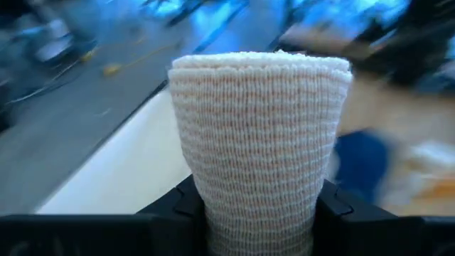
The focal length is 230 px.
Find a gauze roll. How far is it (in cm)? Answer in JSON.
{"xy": [258, 100], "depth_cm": 5.6}
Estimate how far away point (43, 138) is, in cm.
196.6
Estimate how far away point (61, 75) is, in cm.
252.6
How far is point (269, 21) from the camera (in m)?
2.472
